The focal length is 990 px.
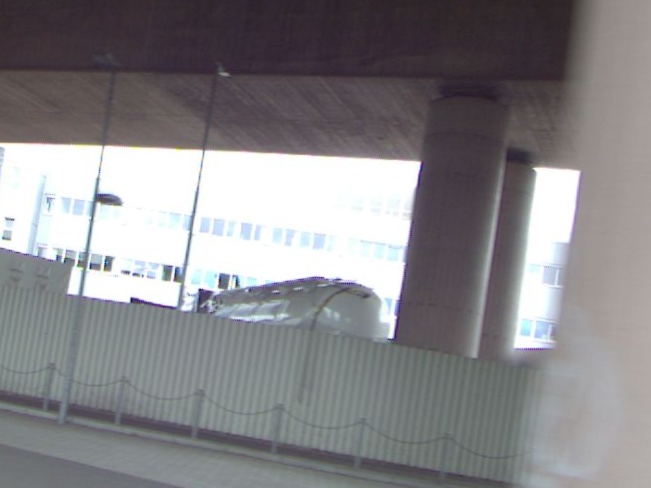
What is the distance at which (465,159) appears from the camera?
78.8 ft

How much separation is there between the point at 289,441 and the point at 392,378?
8.64 ft

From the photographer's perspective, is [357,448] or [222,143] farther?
[222,143]

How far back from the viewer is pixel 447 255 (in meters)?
23.7

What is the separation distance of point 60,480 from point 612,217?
26.8 ft

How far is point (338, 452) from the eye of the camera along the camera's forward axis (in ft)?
71.8

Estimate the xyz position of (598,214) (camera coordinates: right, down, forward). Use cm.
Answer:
(96, -9, 377)

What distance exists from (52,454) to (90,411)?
9776mm

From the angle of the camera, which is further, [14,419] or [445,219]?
[445,219]

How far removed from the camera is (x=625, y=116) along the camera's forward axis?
3761 millimetres

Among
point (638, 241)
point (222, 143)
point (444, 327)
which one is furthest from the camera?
point (222, 143)

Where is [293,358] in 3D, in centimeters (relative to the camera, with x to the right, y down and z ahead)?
(-74, 250, 2227)

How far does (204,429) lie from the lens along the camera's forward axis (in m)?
22.0

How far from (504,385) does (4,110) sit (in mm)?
20146

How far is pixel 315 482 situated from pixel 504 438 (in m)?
8.51

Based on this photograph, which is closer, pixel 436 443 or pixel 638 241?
pixel 638 241

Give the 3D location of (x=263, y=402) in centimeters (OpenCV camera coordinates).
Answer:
(-140, 345, 2213)

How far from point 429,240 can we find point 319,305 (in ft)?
9.99

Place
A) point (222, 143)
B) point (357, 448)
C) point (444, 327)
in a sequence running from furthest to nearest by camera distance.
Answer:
point (222, 143), point (444, 327), point (357, 448)

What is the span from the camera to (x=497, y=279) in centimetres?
2827

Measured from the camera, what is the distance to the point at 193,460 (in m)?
15.0

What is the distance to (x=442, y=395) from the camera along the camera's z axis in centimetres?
2232

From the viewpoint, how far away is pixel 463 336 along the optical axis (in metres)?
23.5
